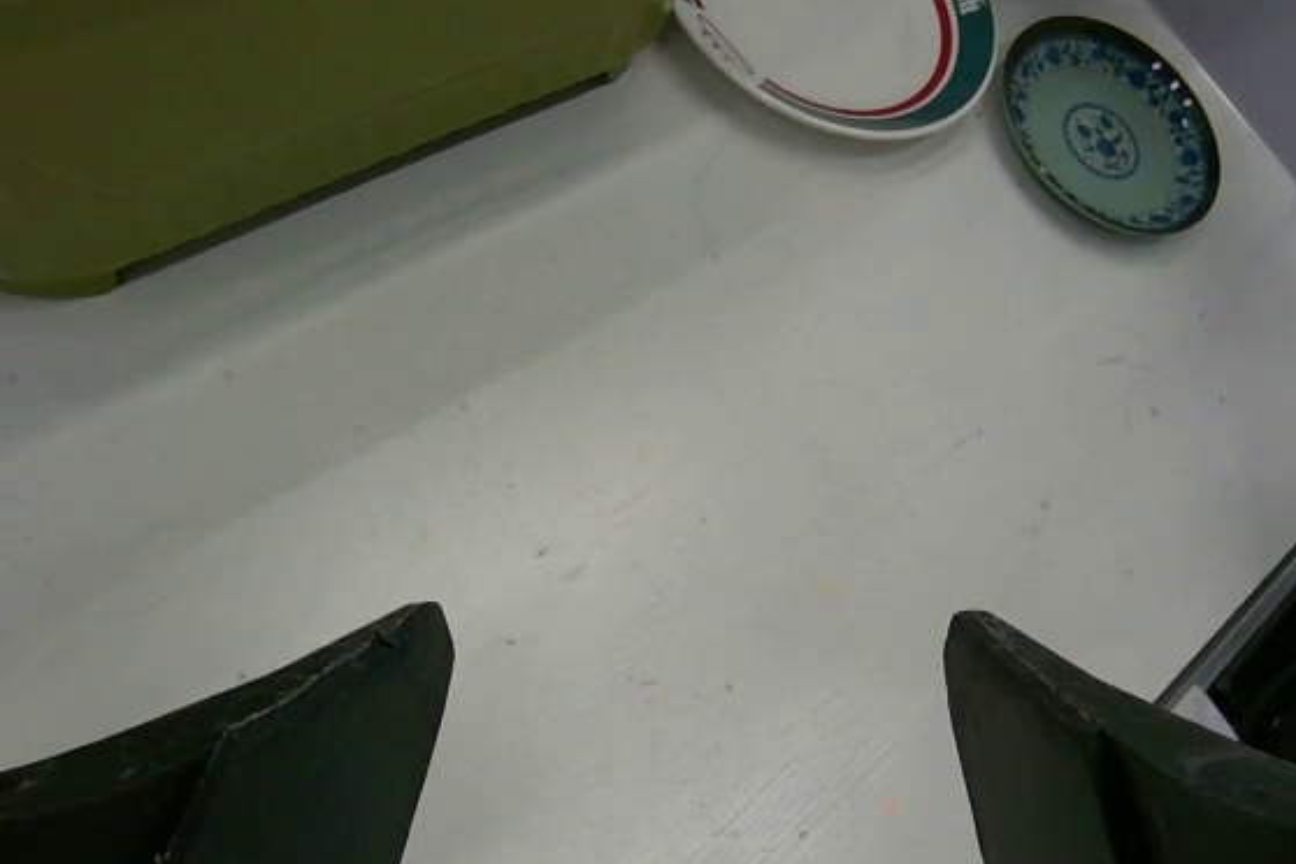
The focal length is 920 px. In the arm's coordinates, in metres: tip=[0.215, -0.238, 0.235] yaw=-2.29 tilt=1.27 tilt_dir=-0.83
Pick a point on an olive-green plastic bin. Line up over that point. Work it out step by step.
Olive-green plastic bin: at (182, 98)
Where the gripper would land: (521, 767)
Gap right in the image ~ -0.131 m
Gap up in the image ~ 0.180 m
Image right, in the arm's axes = (cos(yaw), sin(yaw)) = (cos(-2.29), sin(-2.29)) = (-0.659, -0.752)
Image up, in the arm's axes = (-sin(yaw), cos(yaw)) = (0.752, -0.659)
Move = gap right * image right + gap up * image up = -0.131 * (-0.659, -0.752) + 0.180 * (0.752, -0.659) = (0.222, -0.020) m
Target = tip + move = (0.215, -0.238) + (0.222, -0.020) = (0.437, -0.258) m
Length of the move = sqrt(0.222**2 + (-0.020)**2) = 0.223 m
Lined up already (within 0.02 m)? 0.223 >= 0.02, so no
